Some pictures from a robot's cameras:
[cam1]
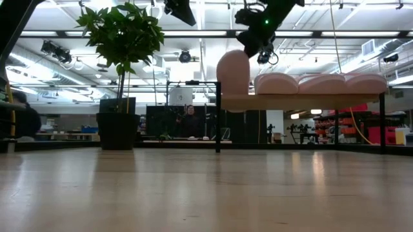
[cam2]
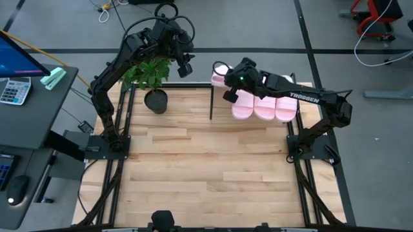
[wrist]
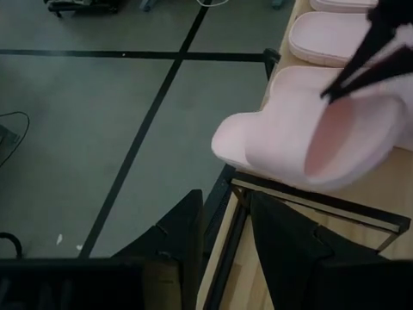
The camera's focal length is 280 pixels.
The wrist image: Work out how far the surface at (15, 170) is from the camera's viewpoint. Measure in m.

2.00 meters

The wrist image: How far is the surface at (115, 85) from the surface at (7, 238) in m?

1.25 meters

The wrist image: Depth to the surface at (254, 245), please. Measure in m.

0.48 meters

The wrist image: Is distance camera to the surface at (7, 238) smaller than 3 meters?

yes

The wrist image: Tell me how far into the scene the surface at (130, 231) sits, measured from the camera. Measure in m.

1.49 meters

